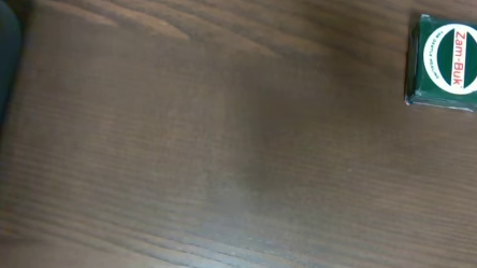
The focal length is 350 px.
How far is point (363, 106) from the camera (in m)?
0.287
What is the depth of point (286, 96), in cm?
28.7
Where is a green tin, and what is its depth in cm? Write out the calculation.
Pixel: (452, 46)
Opposite edges: (447, 106), (456, 22)
Size in pixels = sqrt((456 - 447)**2 + (106 - 22)**2) = 84 px
Actual size ~ 6.4 cm
Depth = focal length * actual size / size in pixels = 350 * 6.4 / 84 = 26.7 cm
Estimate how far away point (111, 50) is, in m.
0.286
